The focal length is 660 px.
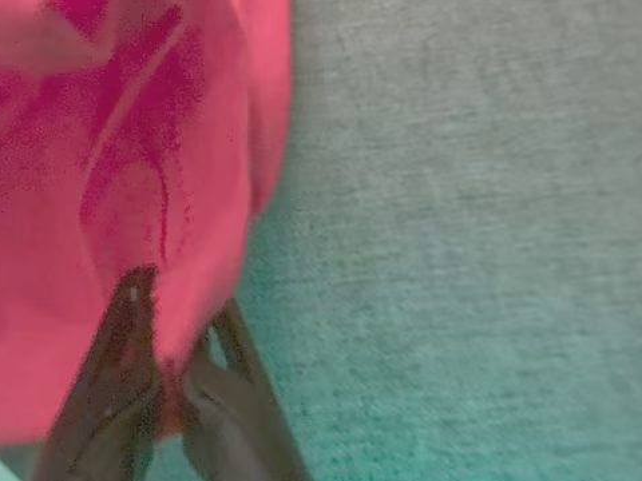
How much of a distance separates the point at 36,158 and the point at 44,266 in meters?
0.021

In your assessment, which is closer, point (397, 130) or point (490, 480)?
point (490, 480)

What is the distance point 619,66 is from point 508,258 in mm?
44

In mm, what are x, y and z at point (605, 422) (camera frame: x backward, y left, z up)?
(-110, -41, -27)

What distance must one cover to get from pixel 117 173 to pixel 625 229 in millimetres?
85

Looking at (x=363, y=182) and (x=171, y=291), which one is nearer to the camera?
(x=171, y=291)

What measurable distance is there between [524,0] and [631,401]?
76 millimetres

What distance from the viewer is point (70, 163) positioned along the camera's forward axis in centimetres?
11.3

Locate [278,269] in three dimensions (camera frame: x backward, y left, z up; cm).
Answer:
(-11.6, 0.7, -0.5)

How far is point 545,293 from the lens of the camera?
117 mm

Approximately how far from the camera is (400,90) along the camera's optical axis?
0.425ft

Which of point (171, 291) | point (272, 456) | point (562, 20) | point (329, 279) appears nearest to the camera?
point (272, 456)

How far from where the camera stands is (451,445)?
0.107 metres

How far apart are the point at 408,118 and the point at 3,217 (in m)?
0.076

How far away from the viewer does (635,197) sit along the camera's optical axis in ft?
0.404

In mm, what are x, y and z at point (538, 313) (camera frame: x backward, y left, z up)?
(-115, -33, -12)

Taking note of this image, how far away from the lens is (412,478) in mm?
105

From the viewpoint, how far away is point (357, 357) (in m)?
0.111

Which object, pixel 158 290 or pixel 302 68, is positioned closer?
pixel 158 290

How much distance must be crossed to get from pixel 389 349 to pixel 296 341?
0.049 feet

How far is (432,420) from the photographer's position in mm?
108

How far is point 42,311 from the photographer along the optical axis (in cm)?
10.5

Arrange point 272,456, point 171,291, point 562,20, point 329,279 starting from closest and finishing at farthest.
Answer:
point 272,456, point 171,291, point 329,279, point 562,20
